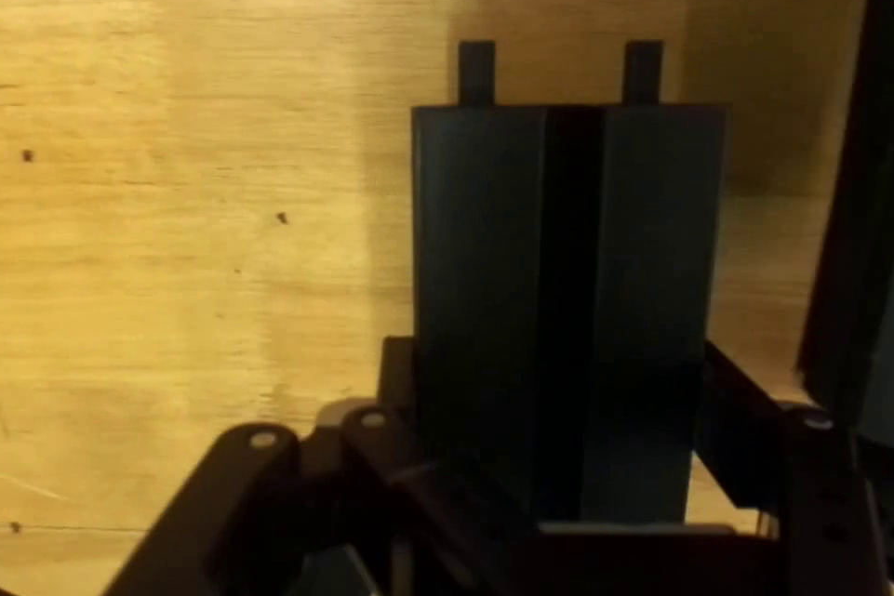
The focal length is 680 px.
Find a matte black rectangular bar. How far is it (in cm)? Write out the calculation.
Location: (666, 140)
Edges: (596, 309), (707, 316)
Apparent size = sqrt((707 - 596)^2 + (316 - 309)^2) = 111 px
Actual size ≈ 2.6 cm
Depth = focal length * actual size / apparent size = 680 * 2.6 / 111 = 15.9 cm
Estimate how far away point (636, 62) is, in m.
0.154
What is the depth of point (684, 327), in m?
0.157
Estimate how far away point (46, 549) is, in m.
0.312
